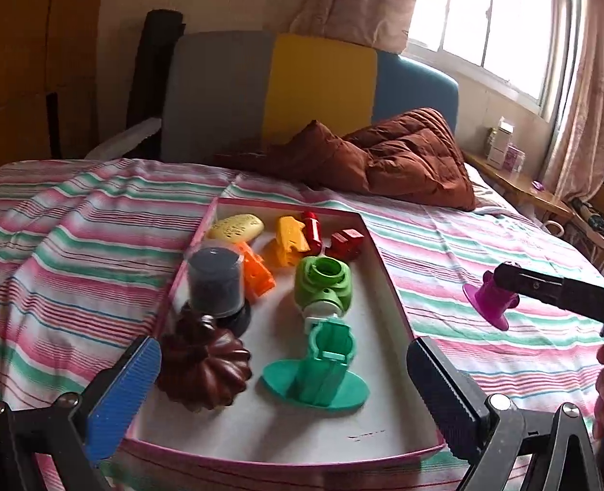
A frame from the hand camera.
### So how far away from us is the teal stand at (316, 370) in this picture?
6.2 inches

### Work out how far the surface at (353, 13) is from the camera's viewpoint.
33.7 inches

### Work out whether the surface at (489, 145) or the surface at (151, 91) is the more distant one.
the surface at (489, 145)

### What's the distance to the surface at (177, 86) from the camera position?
35.1 inches

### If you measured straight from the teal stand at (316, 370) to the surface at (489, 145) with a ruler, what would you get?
62.5 inches

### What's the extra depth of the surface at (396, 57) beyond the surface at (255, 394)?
29.4 inches

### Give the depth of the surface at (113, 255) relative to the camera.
11.1 inches

